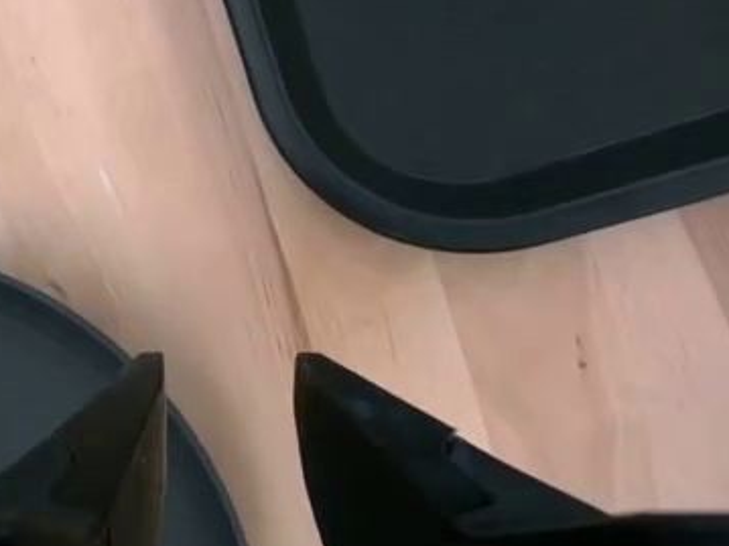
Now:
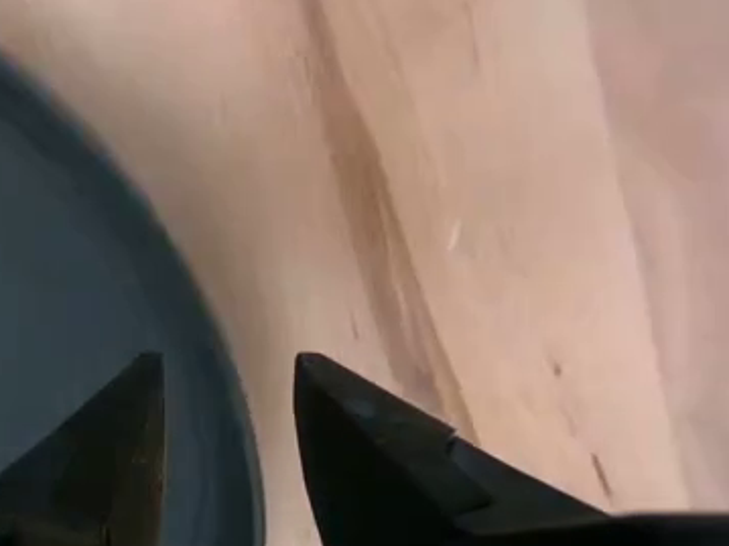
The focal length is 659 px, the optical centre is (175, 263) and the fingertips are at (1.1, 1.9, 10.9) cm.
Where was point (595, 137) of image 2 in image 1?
[467, 397]
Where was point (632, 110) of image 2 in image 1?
[488, 385]
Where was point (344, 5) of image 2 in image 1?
[312, 306]
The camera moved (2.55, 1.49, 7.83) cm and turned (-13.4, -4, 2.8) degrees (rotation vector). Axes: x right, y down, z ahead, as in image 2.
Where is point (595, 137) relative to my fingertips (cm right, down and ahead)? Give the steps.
Same point in image 1: (467, 397)
Lens distortion: small
With the camera's turn undone = (467, 397) rotated by (13.4, 4, -2.8) degrees = (521, 227)
Parallax in y = 227 - 137 = 90 px
Pixels from centre = 227 - 263 = -36 px
Depth = (focal length * move down - pixels from centre * move ahead) / parallax = (659 * 1.49 - (-36) * 7.83) / 90 = (981.91 - (-281.88)) / 90 = 1263.79 / 90 = 14.0 cm
Right of the camera = (x - centre x) * depth / focal length = (595 - 175) * 14.0 / 659 = 8.9 cm
Down from the camera = (y - centre y) * depth / focal length = (137 - 263) * 14.0 / 659 = -2.7 cm
From the fingertips = (right, down, depth) - fingertips = (8.9, -2.7, 14.0) - (1.1, 1.9, 10.9) = (7.8, -4.6, 3.1) cm
Between the fingers? no
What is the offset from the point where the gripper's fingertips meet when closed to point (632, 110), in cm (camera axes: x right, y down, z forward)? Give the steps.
Same point in image 1: (488, 385)
Lens distortion: small
With the camera's turn undone = (488, 385) rotated by (13.4, 4, -2.8) degrees = (544, 214)
Parallax in y = 214 - 110 = 104 px
Pixels from centre = 214 - 263 = -49 px
Depth = (focal length * move down - pixels from centre * move ahead) / parallax = (659 * 1.49 - (-49) * 7.83) / 104 = (981.91 - (-383.67)) / 104 = 1365.58 / 104 = 13.1 cm
Right of the camera = (x - centre x) * depth / focal length = (632 - 175) * 13.1 / 659 = 9.1 cm
Down from the camera = (y - centre y) * depth / focal length = (110 - 263) * 13.1 / 659 = -3.0 cm
From the fingertips = (right, down, depth) - fingertips = (9.1, -3.0, 13.1) - (1.1, 1.9, 10.9) = (8.0, -4.9, 2.2) cm
Between the fingers? no
